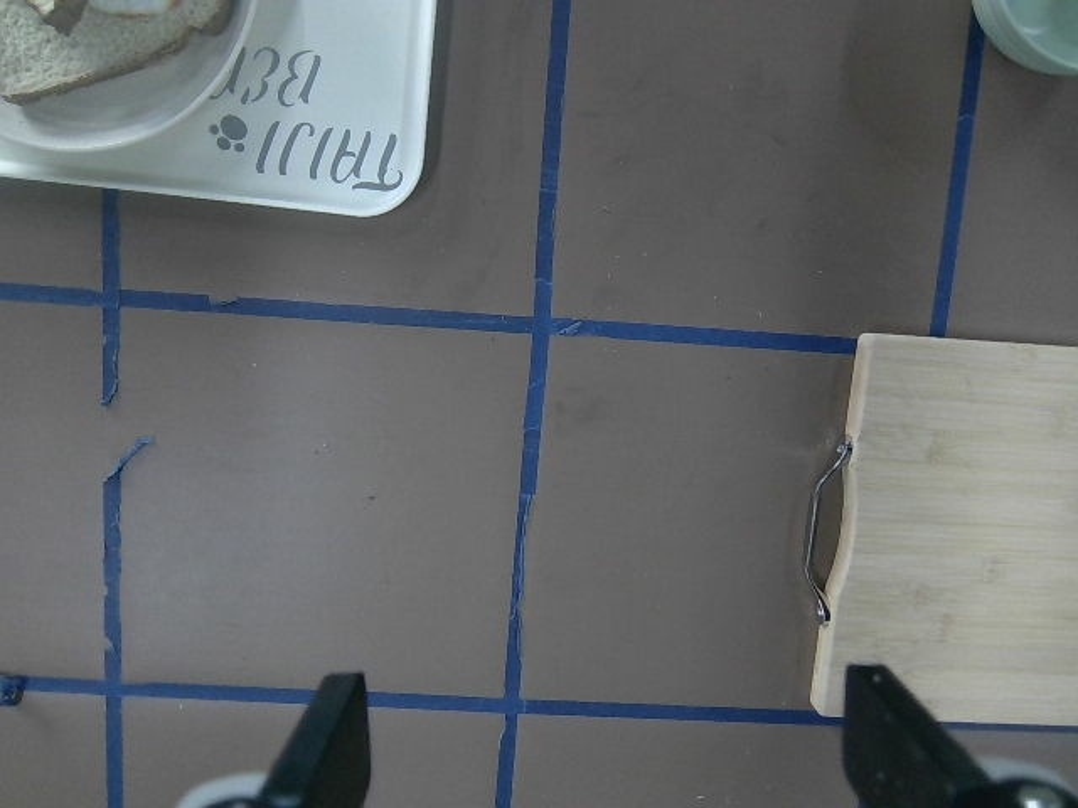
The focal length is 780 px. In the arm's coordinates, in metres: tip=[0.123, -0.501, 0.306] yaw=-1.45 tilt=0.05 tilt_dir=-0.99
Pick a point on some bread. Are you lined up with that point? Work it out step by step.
Bread: pixel (42, 63)
Going straight down, the gripper lands at: (540, 455)
Error right in the image ≈ -0.257 m
Error up in the image ≈ 0.219 m
Image right, in the arm's axes = (cos(yaw), sin(yaw)) = (cos(-1.45), sin(-1.45)) = (0.121, -0.993)
Image up, in the arm's axes = (-sin(yaw), cos(yaw)) = (0.993, 0.121)
Move = error right · image right + error up · image up = -0.257 · (0.121, -0.993) + 0.219 · (0.993, 0.121) = (0.186, 0.282) m
Goal = tip + move = (0.123, -0.501) + (0.186, 0.282) = (0.309, -0.219) m
Length of the move = √(0.186² + 0.282²) = 0.338 m
Lined up (within 0.02 m)? 0.338 ≥ 0.02, so no
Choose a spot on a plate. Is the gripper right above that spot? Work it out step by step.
Plate: pixel (122, 110)
Going straight down, the gripper lands at: (540, 455)
Error right in the image ≈ -0.227 m
Error up in the image ≈ 0.200 m
Image right, in the arm's axes = (cos(yaw), sin(yaw)) = (cos(-1.45), sin(-1.45)) = (0.121, -0.993)
Image up, in the arm's axes = (-sin(yaw), cos(yaw)) = (0.993, 0.121)
Move = error right · image right + error up · image up = -0.227 · (0.121, -0.993) + 0.200 · (0.993, 0.121) = (0.171, 0.250) m
Goal = tip + move = (0.123, -0.501) + (0.171, 0.250) = (0.294, -0.251) m
Length of the move = √(0.171² + 0.250²) = 0.303 m
Lined up (within 0.02 m)? 0.303 ≥ 0.02, so no
